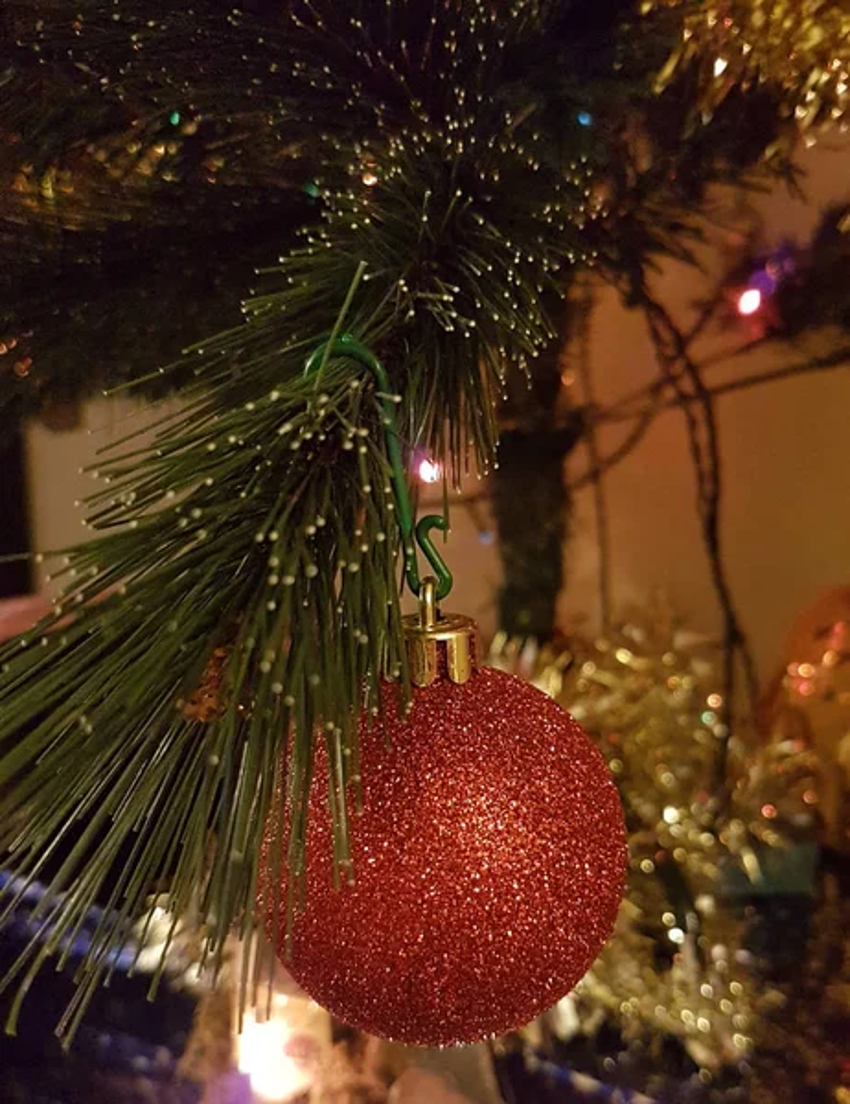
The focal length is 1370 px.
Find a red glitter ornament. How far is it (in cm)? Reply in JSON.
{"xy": [462, 867], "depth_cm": 21.1}
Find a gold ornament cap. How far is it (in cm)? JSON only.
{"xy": [438, 641], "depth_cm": 22.4}
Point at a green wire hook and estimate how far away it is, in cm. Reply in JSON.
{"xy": [396, 468], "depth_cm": 21.0}
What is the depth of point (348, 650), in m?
0.200
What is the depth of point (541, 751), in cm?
22.2
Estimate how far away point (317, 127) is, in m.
0.276
